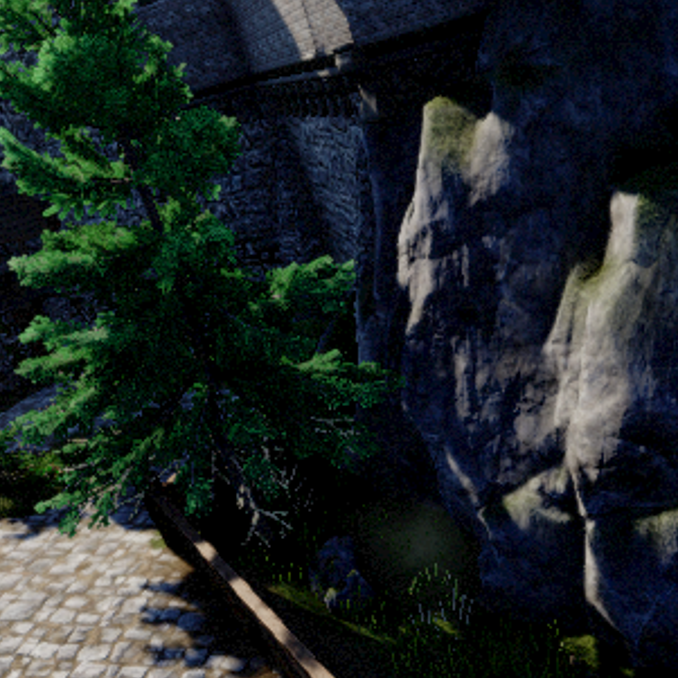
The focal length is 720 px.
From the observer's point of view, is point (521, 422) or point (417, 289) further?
point (417, 289)

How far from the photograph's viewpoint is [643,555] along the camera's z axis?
9.21 metres

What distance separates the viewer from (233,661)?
32.1 ft

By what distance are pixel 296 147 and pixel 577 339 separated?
15213mm

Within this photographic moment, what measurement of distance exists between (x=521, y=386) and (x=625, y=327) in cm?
203

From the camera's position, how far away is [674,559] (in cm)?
889

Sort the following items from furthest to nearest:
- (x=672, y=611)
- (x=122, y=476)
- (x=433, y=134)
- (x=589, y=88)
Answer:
1. (x=433, y=134)
2. (x=122, y=476)
3. (x=589, y=88)
4. (x=672, y=611)

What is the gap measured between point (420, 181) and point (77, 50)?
16.8 ft

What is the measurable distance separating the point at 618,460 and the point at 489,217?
414cm

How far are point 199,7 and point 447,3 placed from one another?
12.8m

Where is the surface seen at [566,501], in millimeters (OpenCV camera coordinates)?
(3423, 2430, 10245)

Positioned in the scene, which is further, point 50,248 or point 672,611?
point 50,248

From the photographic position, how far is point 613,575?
9.48m

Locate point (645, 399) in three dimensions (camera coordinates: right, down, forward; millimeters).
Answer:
(4075, 811, 9076)

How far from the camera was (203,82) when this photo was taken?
24.0 m

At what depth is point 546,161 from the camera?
1054cm

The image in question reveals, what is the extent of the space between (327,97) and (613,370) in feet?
34.8

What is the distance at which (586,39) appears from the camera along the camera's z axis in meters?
10.5

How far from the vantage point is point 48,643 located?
34.8 feet

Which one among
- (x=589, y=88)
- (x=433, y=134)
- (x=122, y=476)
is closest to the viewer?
(x=589, y=88)

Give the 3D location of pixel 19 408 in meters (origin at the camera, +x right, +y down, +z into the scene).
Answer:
(-10.94, 2.58, 26.54)

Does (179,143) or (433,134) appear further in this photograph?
(433,134)

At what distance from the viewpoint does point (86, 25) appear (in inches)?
401
